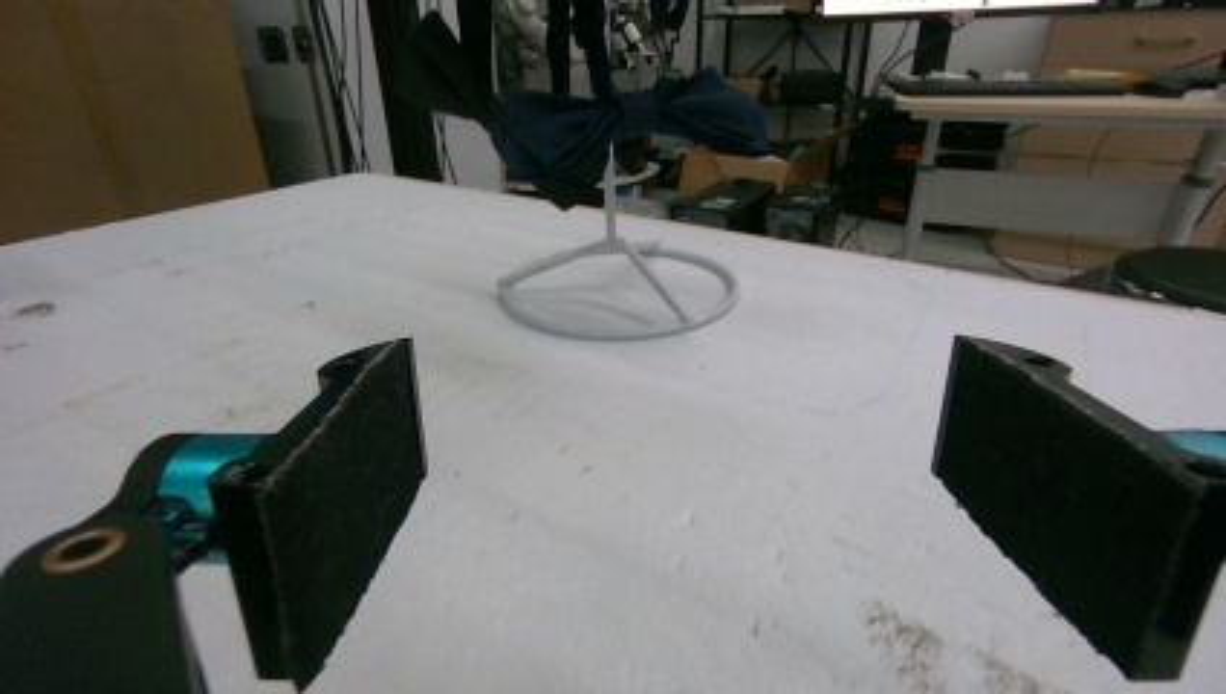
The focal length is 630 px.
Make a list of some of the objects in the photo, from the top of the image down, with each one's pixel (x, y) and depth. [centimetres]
black keyboard: [929, 88], 133.4 cm
black box: [808, 88], 283.9 cm
cardboard box: [111, 111], 157.7 cm
cardboard box: [701, 169], 274.5 cm
black box: [727, 203], 169.3 cm
black box: [799, 212], 173.0 cm
white desk: [1166, 215], 154.4 cm
green round stool: [1186, 276], 97.2 cm
white wire stand: [678, 290], 36.7 cm
white desk: [747, 501], 20.4 cm

